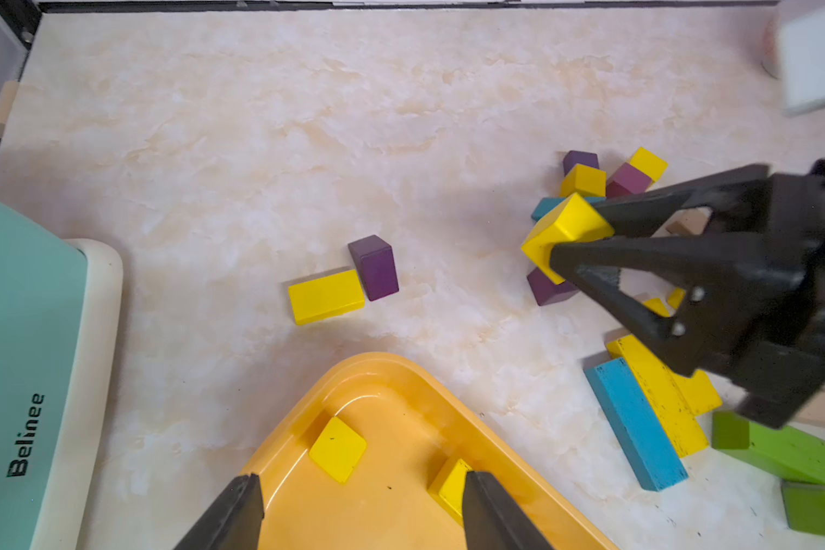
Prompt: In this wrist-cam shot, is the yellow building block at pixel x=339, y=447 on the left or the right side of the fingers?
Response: left

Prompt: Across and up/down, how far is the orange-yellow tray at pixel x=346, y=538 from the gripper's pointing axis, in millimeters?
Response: 9 millimeters left / 169 millimeters down

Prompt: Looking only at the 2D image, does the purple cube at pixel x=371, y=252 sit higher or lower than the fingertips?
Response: higher

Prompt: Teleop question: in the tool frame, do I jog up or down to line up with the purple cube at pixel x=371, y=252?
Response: down

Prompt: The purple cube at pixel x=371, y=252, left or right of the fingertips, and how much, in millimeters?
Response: 11 millimeters right

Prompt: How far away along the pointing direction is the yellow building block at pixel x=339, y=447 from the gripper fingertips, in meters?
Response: 0.112 meters

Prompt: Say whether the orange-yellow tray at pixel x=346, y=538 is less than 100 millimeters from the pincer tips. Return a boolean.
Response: false

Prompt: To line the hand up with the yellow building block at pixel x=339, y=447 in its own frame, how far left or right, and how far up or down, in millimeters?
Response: 14 millimeters left / 112 millimeters down

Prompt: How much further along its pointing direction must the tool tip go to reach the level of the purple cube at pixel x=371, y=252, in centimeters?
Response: 22.4 centimeters

